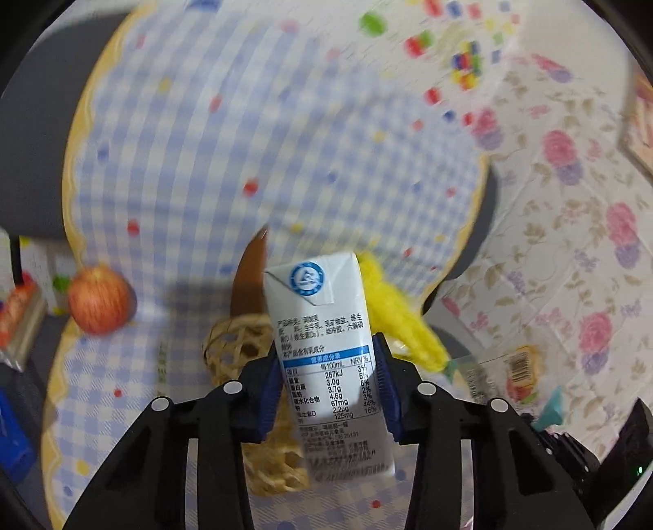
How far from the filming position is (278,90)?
0.183m

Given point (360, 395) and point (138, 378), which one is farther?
point (138, 378)

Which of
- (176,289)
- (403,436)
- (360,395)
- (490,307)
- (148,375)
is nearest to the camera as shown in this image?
(403,436)

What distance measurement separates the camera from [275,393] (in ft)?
0.290

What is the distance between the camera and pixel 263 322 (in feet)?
0.629

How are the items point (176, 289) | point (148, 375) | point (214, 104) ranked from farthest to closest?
point (176, 289) → point (148, 375) → point (214, 104)

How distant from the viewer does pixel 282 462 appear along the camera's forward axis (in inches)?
4.79

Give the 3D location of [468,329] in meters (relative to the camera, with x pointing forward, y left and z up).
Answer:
(0.628, -0.400, -0.148)

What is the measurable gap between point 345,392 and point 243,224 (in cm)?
19.9

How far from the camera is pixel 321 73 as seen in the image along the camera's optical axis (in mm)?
195

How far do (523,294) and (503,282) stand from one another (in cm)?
6.6

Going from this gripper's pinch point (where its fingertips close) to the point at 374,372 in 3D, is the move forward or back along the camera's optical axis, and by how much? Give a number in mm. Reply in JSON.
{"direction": "back", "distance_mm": 35}

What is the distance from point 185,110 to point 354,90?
176 mm

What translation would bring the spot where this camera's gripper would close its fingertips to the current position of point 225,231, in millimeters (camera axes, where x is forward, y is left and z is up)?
(105, 103, 81)

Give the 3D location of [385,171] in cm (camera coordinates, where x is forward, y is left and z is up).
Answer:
(28.4, -7.0, 13.0)

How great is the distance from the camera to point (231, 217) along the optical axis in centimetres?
22.9

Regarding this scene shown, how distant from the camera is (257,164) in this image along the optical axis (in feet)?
0.693

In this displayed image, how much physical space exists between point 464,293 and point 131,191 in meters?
0.747

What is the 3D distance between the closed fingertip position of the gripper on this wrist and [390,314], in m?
0.139

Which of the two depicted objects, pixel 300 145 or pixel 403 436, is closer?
pixel 403 436

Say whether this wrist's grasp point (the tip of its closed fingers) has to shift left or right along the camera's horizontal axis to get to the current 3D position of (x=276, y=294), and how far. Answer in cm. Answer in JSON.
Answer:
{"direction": "left", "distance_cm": 2.0}

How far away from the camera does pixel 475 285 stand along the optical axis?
0.613m

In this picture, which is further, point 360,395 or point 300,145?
point 300,145

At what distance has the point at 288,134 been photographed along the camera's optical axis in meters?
0.209

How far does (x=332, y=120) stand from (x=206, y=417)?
0.264m

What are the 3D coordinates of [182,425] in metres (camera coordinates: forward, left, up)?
(0.062, 0.048, -0.049)

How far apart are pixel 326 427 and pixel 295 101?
0.834ft
